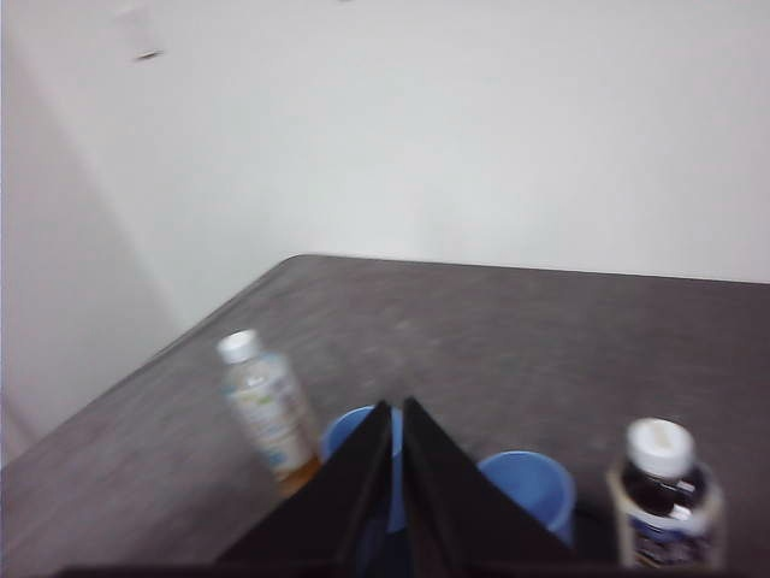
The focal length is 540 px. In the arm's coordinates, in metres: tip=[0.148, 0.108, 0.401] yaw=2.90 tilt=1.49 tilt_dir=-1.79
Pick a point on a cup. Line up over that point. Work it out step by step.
Cup: at (527, 476)
Going straight down, the gripper lands: below the picture
Gap right in the picture ~ 0.038 m
Gap up in the picture ~ 0.245 m
Picture right, in the arm's axes = (cos(yaw), sin(yaw)) = (cos(2.90), sin(2.90)) = (-0.971, 0.239)
Picture up, in the arm's axes = (-sin(yaw), cos(yaw)) = (-0.239, -0.971)
Move = gap right * picture right + gap up * picture up = 0.038 * (-0.971, 0.239) + 0.245 * (-0.239, -0.971) = (-0.095, -0.229) m
New position = tip + move = (0.148, 0.108) + (-0.095, -0.229) = (0.053, -0.121) m
Distance to move = sqrt((-0.095)**2 + (-0.229)**2) = 0.248 m
Lined up to begin with (within 0.02 m)? 0.248 >= 0.02, so no
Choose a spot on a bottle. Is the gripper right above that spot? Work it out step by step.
Bottle: at (667, 494)
Going straight down, the gripper lands: below the picture
Gap right in the picture ~ 0.107 m
Gap up in the picture ~ 0.130 m
Picture right, in the arm's axes = (cos(yaw), sin(yaw)) = (cos(2.90), sin(2.90)) = (-0.971, 0.239)
Picture up, in the arm's axes = (-sin(yaw), cos(yaw)) = (-0.239, -0.971)
Move = gap right * picture right + gap up * picture up = 0.107 * (-0.971, 0.239) + 0.130 * (-0.239, -0.971) = (-0.135, -0.101) m
New position = tip + move = (0.148, 0.108) + (-0.135, -0.101) = (0.013, 0.007) m
Distance to move = sqrt((-0.135)**2 + (-0.101)**2) = 0.169 m
Lined up (within 0.02 m)? 0.169 >= 0.02, so no
